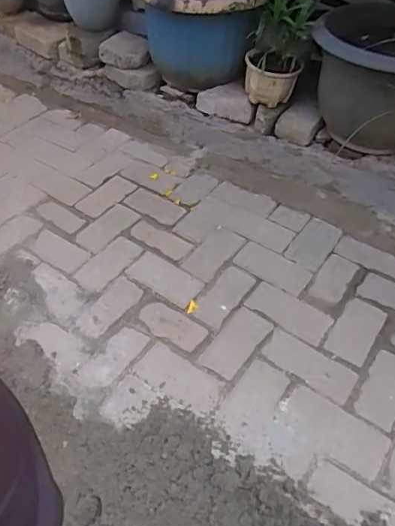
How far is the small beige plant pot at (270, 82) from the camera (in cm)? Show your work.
Edges: (244, 56), (303, 69)
Actual span ≈ 19.5 cm
Span in the image = √((303 − 244)² + (69 − 56)²) = 60 px
Focal length ≈ 470 px
Depth = focal length × actual span / span in the image = 470 × 19.5 / 60 = 152.8 cm
